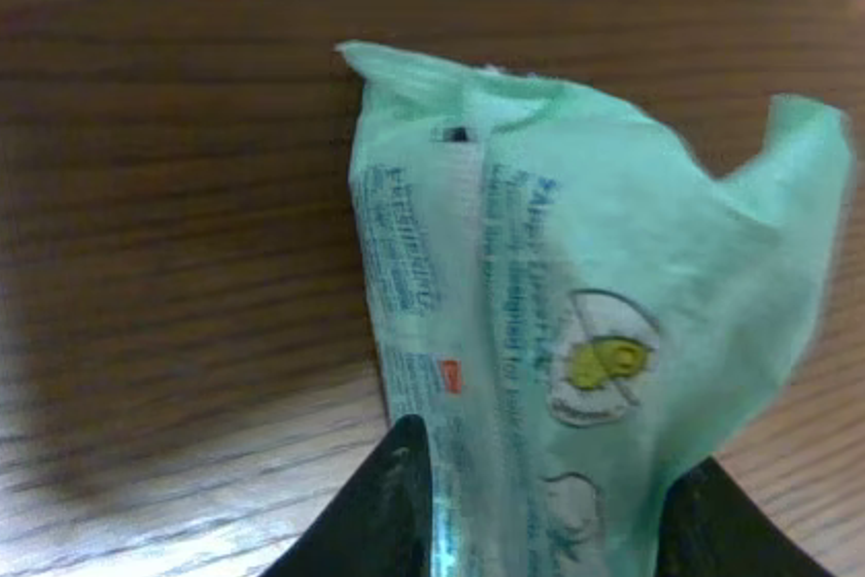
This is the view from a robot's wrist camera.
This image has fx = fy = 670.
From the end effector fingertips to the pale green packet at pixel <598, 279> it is 3 centimeters.
